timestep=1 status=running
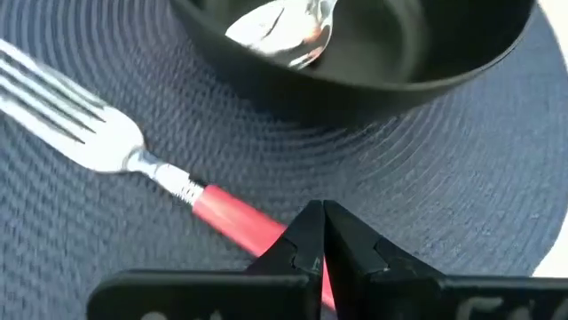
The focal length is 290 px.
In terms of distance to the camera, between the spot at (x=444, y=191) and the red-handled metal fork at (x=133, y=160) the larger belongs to the spot at (x=444, y=191).
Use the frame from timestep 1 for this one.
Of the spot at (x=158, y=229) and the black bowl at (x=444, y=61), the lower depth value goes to the spot at (x=158, y=229).
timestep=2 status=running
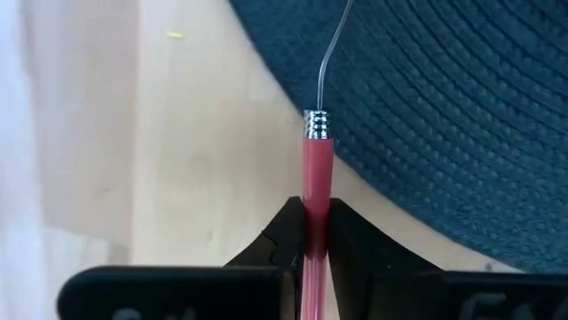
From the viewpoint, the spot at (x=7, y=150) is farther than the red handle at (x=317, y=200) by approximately 0.042 m.
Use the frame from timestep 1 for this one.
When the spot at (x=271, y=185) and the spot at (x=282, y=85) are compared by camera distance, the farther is the spot at (x=271, y=185).
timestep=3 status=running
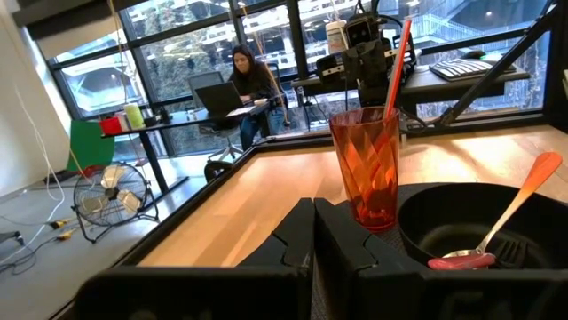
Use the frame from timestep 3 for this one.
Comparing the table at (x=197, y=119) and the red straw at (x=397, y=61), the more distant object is the table.
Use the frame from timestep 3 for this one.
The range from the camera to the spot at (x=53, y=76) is 3.949 m.
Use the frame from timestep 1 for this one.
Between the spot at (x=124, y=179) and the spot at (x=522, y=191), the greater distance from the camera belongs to the spot at (x=522, y=191).
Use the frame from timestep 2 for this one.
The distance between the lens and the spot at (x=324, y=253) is 0.093 m.
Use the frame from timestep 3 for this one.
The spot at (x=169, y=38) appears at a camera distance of 3.466 m.
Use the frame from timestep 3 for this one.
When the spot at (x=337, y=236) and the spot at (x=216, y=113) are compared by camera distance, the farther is the spot at (x=216, y=113).
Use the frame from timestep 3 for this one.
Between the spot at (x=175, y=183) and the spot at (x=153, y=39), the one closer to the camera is the spot at (x=175, y=183).
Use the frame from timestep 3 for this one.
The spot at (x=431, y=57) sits 2.976 m from the camera.
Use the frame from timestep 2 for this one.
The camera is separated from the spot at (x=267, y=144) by 0.115 m.
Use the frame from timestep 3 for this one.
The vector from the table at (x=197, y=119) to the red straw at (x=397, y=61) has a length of 2.019 m.
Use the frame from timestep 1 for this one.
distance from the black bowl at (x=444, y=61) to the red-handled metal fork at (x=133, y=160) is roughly 0.164 m
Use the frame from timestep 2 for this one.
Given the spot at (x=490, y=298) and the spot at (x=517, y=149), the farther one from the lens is the spot at (x=517, y=149).
